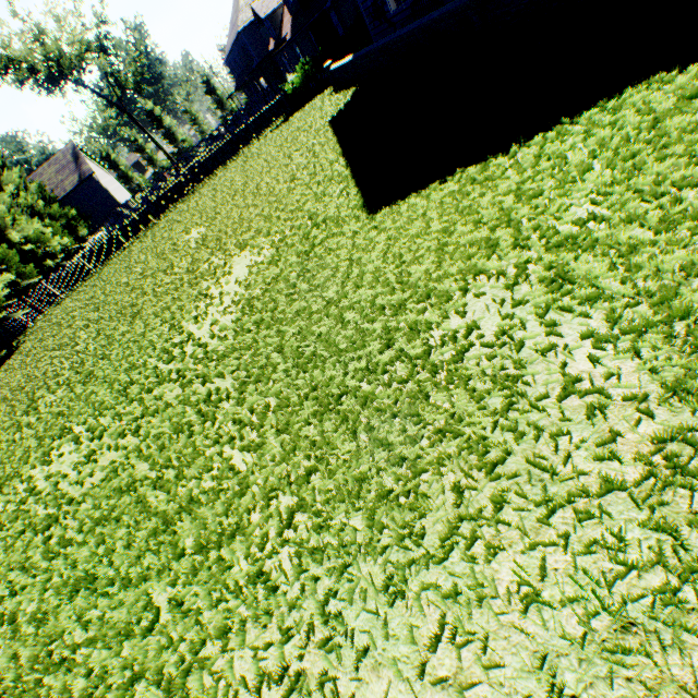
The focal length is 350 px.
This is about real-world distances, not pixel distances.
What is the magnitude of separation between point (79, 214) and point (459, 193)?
48.4 m

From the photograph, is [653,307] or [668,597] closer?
[668,597]

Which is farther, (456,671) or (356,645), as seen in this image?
(356,645)

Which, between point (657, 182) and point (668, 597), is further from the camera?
point (657, 182)

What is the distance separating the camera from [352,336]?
11.1ft

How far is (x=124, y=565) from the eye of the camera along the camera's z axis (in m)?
3.00

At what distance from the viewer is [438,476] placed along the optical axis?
2074mm

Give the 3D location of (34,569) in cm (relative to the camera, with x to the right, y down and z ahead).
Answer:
(-331, 232, 367)

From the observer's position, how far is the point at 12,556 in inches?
162

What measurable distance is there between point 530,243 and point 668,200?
2.88 feet

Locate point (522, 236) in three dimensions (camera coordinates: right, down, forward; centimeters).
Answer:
(150, -97, 301)

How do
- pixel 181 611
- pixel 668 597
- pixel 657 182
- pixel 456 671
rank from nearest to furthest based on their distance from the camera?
1. pixel 668 597
2. pixel 456 671
3. pixel 181 611
4. pixel 657 182

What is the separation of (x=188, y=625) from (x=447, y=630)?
1.77m

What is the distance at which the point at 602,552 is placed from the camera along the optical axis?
152 cm

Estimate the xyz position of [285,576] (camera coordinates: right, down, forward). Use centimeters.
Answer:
(-39, 141, 216)

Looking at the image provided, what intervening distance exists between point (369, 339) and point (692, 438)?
2.15m

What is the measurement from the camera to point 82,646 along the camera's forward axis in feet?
8.71

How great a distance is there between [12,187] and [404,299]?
43.8 metres

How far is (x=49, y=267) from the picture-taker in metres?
25.6

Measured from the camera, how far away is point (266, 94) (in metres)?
42.2

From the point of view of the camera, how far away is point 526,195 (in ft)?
11.1

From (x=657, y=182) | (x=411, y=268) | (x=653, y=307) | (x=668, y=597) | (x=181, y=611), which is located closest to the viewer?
(x=668, y=597)

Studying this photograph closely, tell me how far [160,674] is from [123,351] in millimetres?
6279
